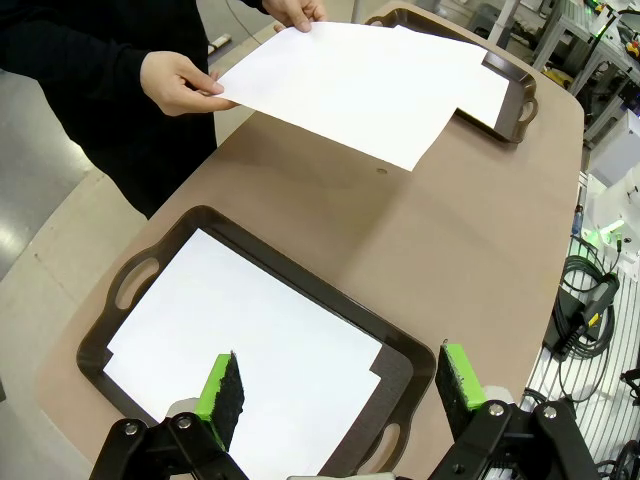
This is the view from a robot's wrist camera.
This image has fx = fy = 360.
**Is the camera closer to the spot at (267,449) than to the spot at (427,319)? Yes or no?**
yes

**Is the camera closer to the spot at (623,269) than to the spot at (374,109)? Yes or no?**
no

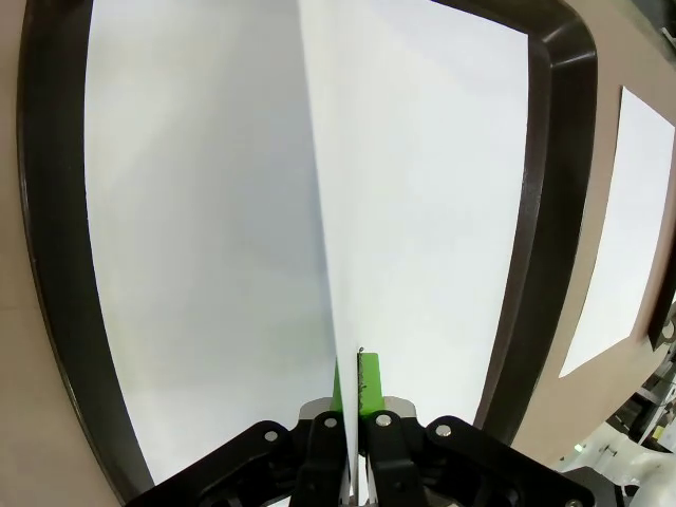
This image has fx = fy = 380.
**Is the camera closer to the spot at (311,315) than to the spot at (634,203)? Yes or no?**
yes

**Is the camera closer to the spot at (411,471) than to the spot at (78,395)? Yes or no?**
yes

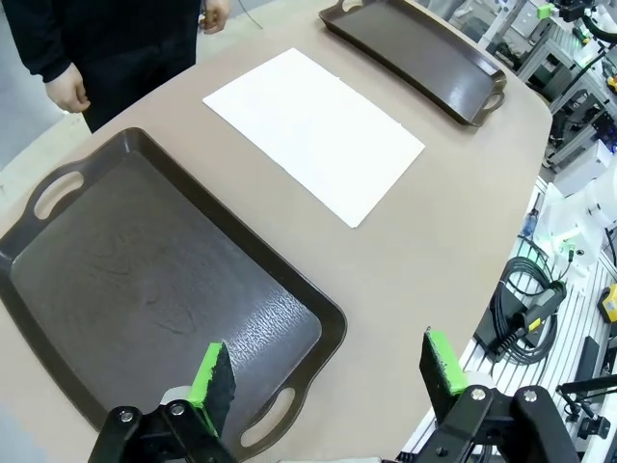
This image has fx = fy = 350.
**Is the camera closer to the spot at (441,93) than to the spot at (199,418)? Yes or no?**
no

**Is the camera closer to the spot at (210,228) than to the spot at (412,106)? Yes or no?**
yes

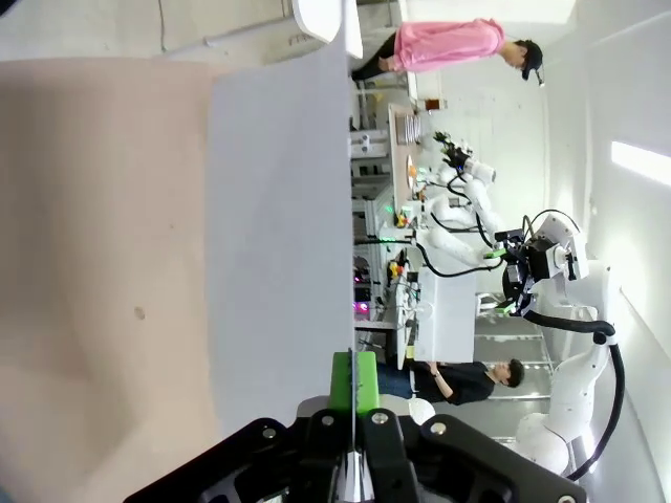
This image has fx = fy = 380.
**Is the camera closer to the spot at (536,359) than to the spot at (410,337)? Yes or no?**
no

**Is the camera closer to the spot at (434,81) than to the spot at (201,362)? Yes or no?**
no

